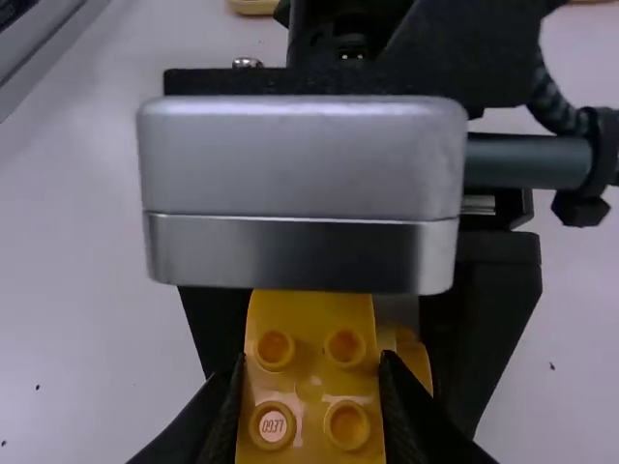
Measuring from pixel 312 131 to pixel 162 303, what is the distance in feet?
0.47

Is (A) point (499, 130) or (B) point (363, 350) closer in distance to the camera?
(B) point (363, 350)

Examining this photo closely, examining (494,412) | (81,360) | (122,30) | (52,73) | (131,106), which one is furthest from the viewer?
(122,30)

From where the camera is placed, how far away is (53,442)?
0.14 m

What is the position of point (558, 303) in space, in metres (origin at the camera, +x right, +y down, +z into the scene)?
(0.104, 0.028, 0.158)

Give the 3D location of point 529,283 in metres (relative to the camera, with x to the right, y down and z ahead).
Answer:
(0.055, 0.012, 0.095)

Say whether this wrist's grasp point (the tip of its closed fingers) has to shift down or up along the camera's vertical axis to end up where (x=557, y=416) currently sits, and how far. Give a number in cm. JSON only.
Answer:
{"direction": "down", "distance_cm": 2.9}

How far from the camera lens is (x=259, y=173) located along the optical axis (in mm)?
54

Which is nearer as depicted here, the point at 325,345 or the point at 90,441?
the point at 325,345

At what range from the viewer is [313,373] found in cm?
8.9

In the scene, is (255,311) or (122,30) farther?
(122,30)

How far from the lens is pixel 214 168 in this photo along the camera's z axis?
0.05m

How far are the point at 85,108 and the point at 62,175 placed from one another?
68mm

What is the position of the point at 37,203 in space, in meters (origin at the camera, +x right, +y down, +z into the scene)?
(-0.156, -0.019, 0.214)

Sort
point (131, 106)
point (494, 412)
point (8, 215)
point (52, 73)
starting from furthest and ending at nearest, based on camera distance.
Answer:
1. point (52, 73)
2. point (131, 106)
3. point (8, 215)
4. point (494, 412)

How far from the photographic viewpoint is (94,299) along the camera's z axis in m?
0.17

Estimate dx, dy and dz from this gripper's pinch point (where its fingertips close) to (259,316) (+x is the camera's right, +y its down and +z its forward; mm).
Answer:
(-14, -14, 3)

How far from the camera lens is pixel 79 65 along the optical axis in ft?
1.00

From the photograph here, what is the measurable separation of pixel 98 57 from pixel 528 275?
353 millimetres

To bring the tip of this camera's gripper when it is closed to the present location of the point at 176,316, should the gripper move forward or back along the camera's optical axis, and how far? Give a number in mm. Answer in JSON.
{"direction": "forward", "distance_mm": 72}

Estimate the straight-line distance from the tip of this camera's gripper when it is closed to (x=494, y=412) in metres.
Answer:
0.08

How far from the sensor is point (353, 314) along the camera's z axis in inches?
3.80

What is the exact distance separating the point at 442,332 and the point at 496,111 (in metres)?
0.18

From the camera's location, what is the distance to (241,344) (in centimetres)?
10.9

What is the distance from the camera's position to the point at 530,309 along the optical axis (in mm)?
97

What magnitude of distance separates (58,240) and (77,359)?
0.07m
